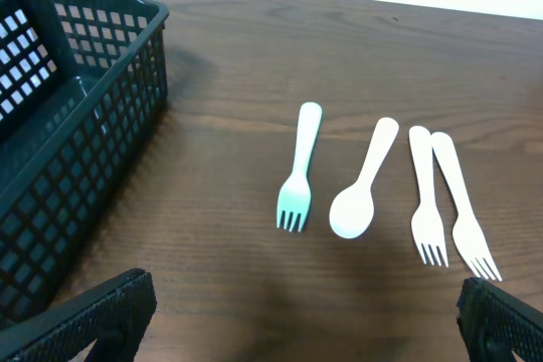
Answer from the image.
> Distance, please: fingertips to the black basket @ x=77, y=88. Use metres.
0.33
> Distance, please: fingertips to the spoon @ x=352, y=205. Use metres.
0.18
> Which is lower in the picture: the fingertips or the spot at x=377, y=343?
the spot at x=377, y=343
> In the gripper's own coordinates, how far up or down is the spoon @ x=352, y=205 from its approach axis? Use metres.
down: 0.06
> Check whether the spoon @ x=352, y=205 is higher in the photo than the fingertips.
yes
